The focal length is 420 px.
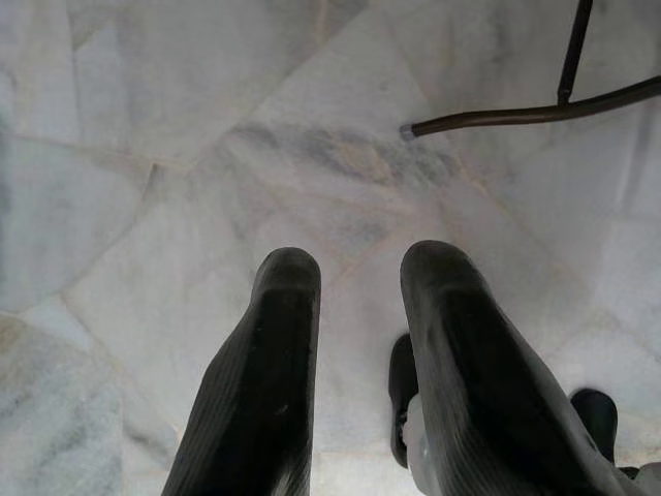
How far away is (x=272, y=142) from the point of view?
713 millimetres

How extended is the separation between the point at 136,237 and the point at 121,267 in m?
0.06

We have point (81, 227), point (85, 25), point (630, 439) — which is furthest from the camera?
point (85, 25)

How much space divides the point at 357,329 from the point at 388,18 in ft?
1.73

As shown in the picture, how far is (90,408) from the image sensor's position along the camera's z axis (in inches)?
26.94

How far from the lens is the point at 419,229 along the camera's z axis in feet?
2.21

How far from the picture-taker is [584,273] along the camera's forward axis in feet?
2.13

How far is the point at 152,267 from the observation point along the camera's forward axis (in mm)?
704

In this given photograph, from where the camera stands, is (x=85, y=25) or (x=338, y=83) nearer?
(x=338, y=83)

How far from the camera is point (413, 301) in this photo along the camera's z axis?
9.6cm

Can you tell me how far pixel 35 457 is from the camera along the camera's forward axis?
26.94 inches

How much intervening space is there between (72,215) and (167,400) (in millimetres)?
362

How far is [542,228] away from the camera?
2.170ft

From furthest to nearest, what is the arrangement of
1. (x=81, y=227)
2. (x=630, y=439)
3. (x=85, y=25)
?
(x=85, y=25) > (x=81, y=227) > (x=630, y=439)

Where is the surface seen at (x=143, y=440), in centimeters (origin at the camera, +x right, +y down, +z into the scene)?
(-30.3, 31.0, 67.0)

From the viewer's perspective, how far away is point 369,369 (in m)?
0.66

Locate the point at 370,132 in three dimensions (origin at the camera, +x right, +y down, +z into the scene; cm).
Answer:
(6.1, -18.8, 69.8)

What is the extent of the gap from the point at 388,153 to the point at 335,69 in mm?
175

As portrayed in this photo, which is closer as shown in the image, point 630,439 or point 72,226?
point 630,439

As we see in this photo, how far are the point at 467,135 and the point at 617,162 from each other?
0.24 meters

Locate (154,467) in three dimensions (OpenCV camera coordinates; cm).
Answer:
(-28.2, 34.9, 66.3)

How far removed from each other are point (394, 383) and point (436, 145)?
0.38 meters

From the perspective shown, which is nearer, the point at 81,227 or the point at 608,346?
the point at 608,346
